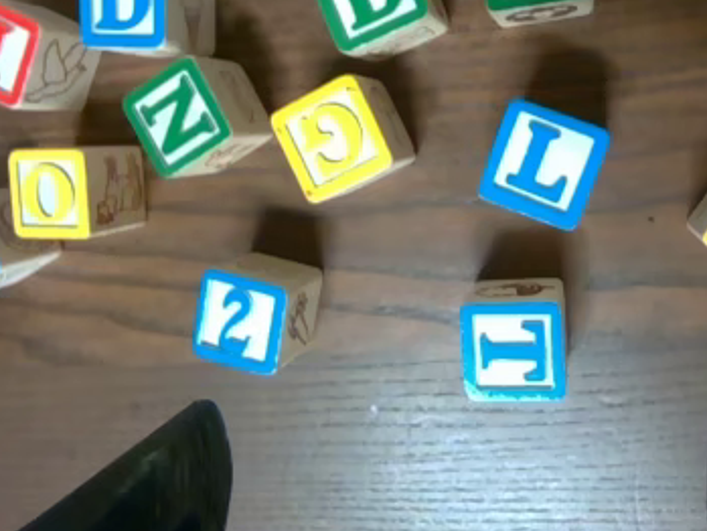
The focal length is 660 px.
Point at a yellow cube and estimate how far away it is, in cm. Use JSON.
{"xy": [341, 130], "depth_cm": 19.5}
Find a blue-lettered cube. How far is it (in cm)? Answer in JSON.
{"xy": [547, 150], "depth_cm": 18.5}
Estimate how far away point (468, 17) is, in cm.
21.5
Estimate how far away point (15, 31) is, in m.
0.212
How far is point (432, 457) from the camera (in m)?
0.234
